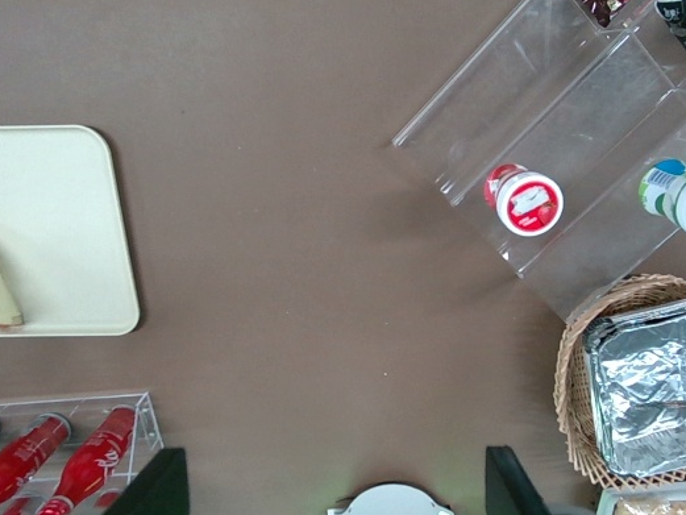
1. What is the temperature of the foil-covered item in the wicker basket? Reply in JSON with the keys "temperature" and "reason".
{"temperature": null, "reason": "A photo can't show how hot or cold the item is."}
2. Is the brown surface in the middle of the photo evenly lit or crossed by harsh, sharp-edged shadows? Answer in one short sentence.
It is lit fairly evenly, with only soft shadows.
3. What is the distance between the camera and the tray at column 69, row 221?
Estimated at 63.7 centimeters.
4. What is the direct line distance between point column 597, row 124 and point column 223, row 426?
I'd say 60.1 centimeters.
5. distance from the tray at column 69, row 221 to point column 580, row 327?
Best guess: 60.0 centimeters.
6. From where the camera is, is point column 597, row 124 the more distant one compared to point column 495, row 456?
Yes.
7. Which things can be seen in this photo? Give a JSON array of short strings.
["cream tray", "clear plastic bin with red bottles", "clear divided container", "small tub with a red and white lid", "white-capped container with a green and blue label", "wicker basket", "foil-covered item", "dark gripper fingers", "white rounded object at the bottom edge"]
